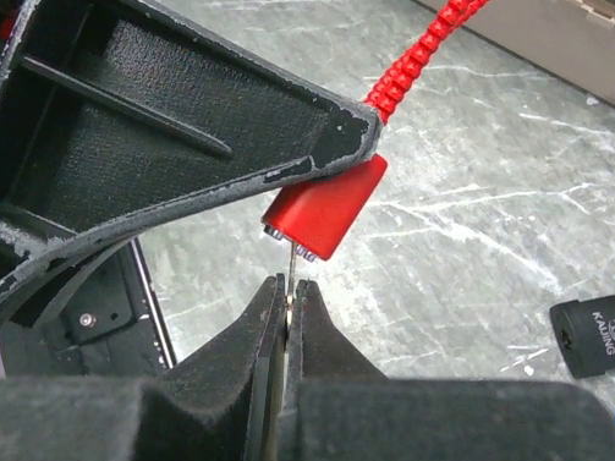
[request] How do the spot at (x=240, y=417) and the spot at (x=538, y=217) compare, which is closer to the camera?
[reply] the spot at (x=240, y=417)
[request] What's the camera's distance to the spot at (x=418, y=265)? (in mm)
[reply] 446 mm
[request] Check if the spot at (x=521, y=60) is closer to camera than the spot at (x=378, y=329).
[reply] no
